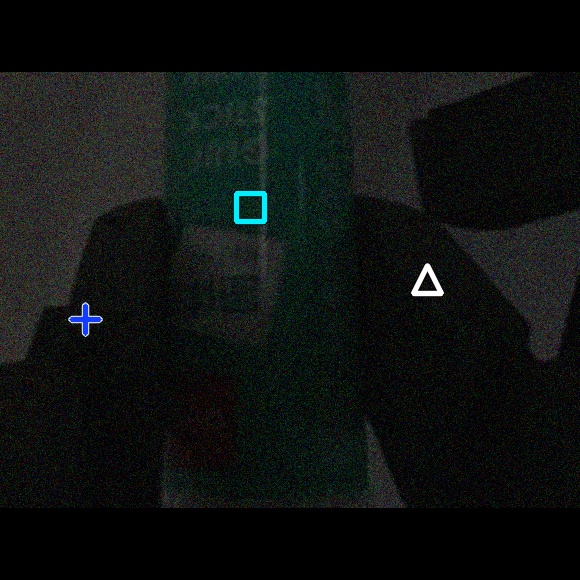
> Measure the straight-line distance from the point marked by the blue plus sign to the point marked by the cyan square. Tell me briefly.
About 0.020 m.
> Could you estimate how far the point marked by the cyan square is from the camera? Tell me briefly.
It's 0.077 m away.
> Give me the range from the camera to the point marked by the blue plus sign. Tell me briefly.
It's about 0.068 m away.
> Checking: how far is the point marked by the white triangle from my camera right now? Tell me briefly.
It's about 0.075 m away.
